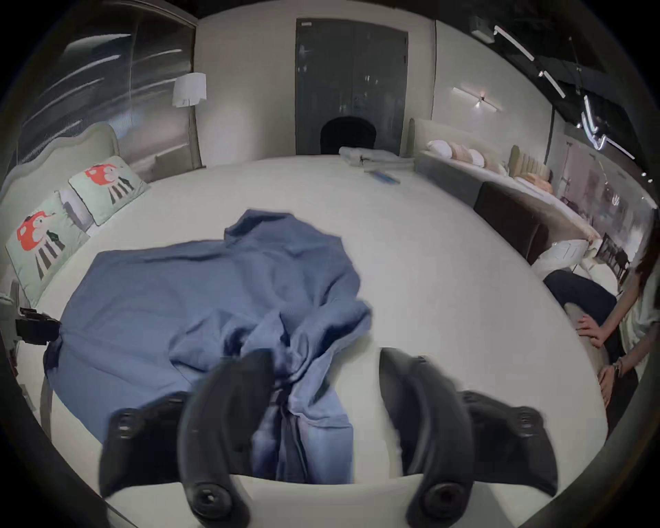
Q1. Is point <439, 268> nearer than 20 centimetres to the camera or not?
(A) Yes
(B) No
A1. (B)

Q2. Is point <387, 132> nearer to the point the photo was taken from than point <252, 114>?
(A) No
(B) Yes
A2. (A)

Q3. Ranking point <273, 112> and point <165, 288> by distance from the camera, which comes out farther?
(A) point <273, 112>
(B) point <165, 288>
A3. (A)

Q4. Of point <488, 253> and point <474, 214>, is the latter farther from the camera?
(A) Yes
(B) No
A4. (A)

